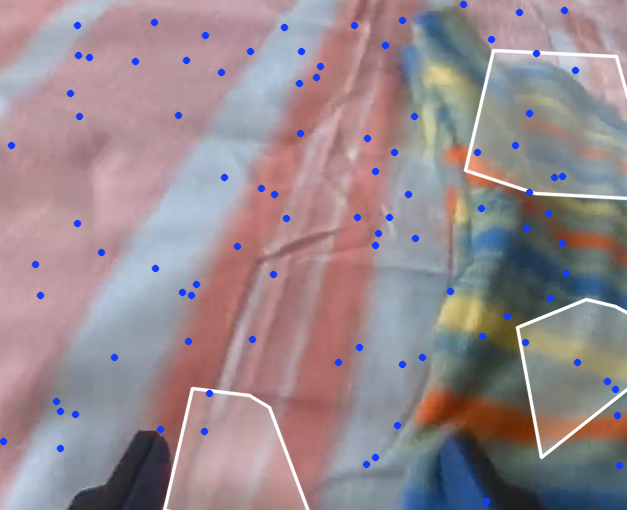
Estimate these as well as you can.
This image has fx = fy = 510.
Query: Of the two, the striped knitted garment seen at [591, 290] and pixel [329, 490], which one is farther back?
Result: the striped knitted garment seen at [591, 290]
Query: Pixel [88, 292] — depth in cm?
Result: 14 cm
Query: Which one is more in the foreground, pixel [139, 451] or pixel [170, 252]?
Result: pixel [139, 451]
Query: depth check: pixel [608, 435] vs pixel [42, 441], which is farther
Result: pixel [608, 435]
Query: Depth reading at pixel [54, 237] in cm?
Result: 15 cm
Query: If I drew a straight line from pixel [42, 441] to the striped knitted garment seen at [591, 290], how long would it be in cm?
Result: 18 cm
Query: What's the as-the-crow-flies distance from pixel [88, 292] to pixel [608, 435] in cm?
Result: 16 cm
